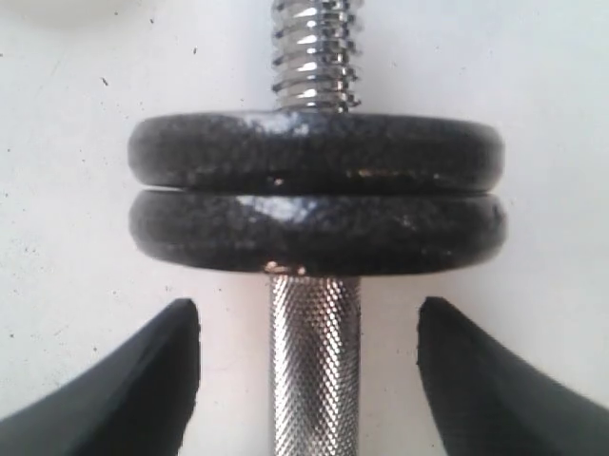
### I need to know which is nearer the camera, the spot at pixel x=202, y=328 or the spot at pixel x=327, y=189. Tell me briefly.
The nearer one is the spot at pixel x=327, y=189.

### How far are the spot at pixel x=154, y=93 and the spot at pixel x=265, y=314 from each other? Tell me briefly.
About 9 cm apart.

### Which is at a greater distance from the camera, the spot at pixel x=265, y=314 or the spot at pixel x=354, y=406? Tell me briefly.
It's the spot at pixel x=265, y=314.

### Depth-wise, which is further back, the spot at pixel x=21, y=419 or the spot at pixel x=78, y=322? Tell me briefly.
The spot at pixel x=78, y=322 is more distant.

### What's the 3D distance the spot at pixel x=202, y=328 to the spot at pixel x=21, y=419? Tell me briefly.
They're about 10 cm apart.

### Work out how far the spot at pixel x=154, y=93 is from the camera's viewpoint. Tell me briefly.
16 cm.

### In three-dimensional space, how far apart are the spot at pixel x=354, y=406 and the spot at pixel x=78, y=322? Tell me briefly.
They're about 10 cm apart.

